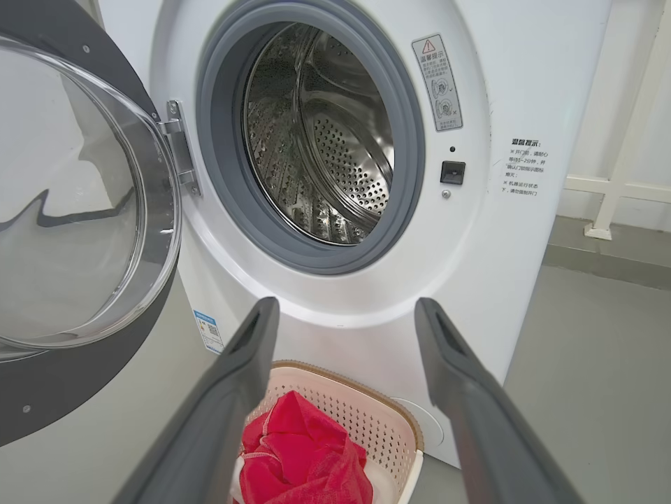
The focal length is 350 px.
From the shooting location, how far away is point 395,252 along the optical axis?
1.336 feet

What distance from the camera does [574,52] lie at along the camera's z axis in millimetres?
236

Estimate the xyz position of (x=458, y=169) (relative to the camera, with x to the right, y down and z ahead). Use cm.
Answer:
(11.6, -7.8, 32.7)

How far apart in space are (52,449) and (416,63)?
2.649 feet

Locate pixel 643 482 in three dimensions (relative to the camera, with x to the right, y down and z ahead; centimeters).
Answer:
(44.7, 33.5, 47.9)

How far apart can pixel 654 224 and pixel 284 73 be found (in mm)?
1166

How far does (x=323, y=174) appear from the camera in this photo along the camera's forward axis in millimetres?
765

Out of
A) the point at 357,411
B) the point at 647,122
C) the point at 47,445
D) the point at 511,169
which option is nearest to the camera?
the point at 511,169

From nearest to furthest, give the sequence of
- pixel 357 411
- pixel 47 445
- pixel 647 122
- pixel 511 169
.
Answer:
pixel 511 169 < pixel 357 411 < pixel 47 445 < pixel 647 122

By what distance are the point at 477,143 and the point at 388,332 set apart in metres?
0.249

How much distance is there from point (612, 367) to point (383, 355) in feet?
1.761

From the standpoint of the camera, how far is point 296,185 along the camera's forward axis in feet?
2.330

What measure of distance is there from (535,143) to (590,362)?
2.068 ft

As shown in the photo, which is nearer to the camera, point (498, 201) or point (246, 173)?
point (498, 201)

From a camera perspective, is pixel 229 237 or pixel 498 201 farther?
pixel 229 237

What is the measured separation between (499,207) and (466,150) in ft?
0.199

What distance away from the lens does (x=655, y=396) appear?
606 millimetres

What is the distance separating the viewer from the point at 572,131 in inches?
10.19

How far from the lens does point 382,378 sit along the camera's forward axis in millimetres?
485

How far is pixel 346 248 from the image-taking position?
1.577ft

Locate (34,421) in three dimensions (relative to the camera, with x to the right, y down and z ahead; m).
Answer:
(-0.287, 0.162, 0.315)

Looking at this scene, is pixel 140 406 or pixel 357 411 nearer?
pixel 357 411

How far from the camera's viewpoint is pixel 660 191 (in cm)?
87.5
